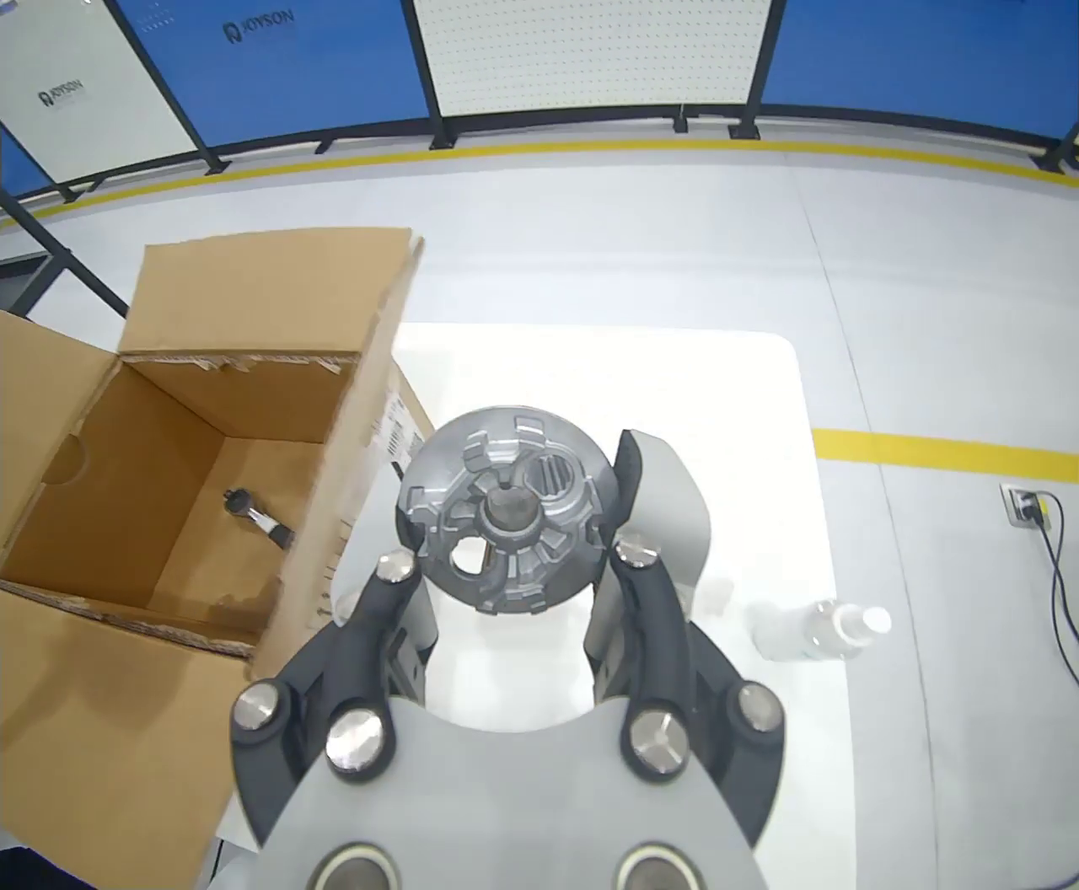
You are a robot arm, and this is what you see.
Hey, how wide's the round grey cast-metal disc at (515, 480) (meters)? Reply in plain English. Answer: Approximately 0.051 metres.
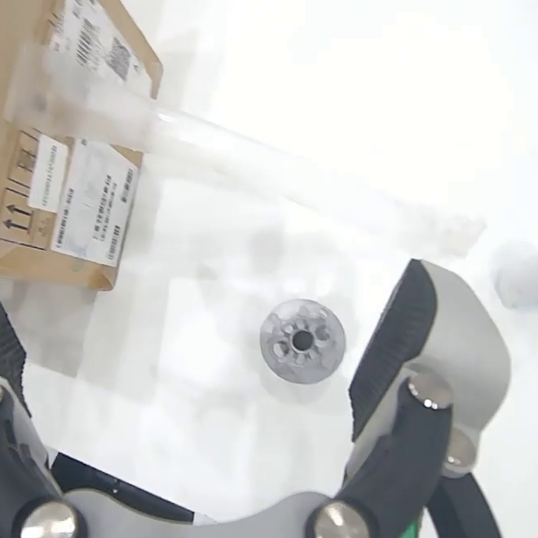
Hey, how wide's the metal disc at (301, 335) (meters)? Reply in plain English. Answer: Approximately 0.059 metres.
